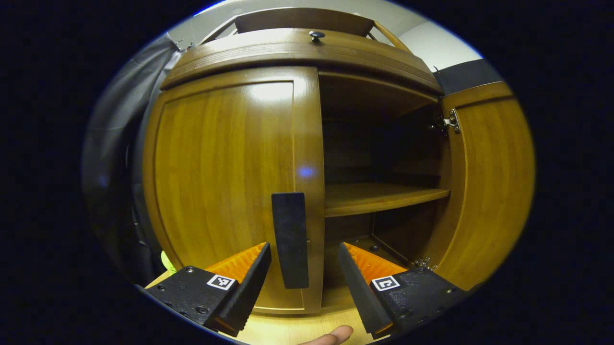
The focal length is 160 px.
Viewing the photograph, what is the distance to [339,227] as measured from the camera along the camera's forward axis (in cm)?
48.1

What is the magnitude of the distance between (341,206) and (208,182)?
0.152 metres

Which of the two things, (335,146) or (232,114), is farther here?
(335,146)

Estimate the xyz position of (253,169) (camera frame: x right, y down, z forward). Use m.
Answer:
(-0.054, -0.006, 0.150)

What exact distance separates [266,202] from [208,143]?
0.325 ft

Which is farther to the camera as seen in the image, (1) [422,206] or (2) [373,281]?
(1) [422,206]

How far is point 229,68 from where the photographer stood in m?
0.141

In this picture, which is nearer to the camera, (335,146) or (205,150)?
(205,150)

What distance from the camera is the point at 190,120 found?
0.139 metres

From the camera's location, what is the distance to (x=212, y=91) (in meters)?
0.141

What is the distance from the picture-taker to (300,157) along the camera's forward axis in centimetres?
15.4

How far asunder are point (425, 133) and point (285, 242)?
1.064 ft

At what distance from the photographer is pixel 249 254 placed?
109 millimetres

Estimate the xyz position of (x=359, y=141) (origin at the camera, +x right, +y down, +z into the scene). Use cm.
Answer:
(16.8, -11.8, 44.9)

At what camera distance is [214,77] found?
139 millimetres

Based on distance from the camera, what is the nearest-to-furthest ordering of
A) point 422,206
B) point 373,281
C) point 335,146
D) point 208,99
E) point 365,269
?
1. point 373,281
2. point 365,269
3. point 208,99
4. point 422,206
5. point 335,146

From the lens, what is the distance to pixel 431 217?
0.216 m

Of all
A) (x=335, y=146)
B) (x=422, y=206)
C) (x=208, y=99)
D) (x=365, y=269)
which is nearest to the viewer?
(x=365, y=269)

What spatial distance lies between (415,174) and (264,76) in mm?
344

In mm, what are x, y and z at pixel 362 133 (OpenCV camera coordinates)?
(179, -147, 447)

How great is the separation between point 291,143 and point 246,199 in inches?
3.17

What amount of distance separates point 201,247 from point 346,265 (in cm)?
17.4

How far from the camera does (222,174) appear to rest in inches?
5.76
